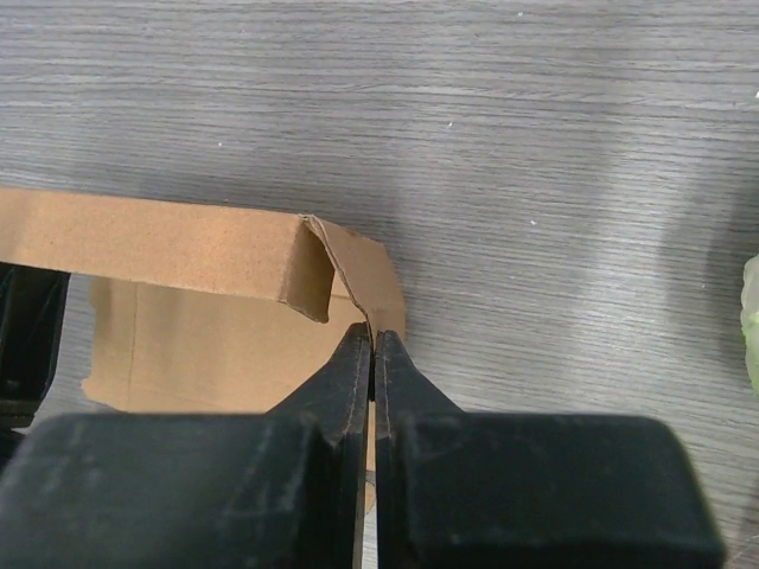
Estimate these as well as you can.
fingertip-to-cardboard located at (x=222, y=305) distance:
106 mm
